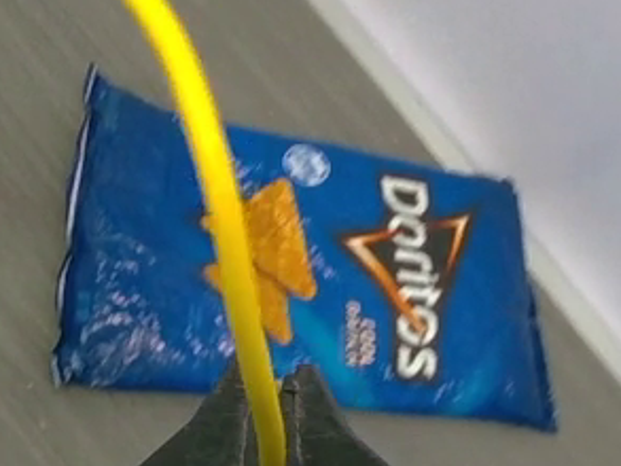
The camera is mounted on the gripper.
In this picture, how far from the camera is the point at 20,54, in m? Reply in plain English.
The estimated depth of the point at 20,54 from the camera is 0.502 m.
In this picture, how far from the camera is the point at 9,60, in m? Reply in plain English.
The estimated depth of the point at 9,60 from the camera is 0.497 m.
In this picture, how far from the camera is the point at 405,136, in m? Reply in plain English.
The estimated depth of the point at 405,136 from the camera is 0.598 m.
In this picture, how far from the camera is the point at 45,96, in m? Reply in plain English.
The estimated depth of the point at 45,96 from the camera is 0.497 m.
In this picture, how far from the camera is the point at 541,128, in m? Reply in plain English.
The estimated depth of the point at 541,128 from the camera is 0.578 m.
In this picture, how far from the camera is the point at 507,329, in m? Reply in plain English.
The estimated depth of the point at 507,329 from the camera is 0.526 m.
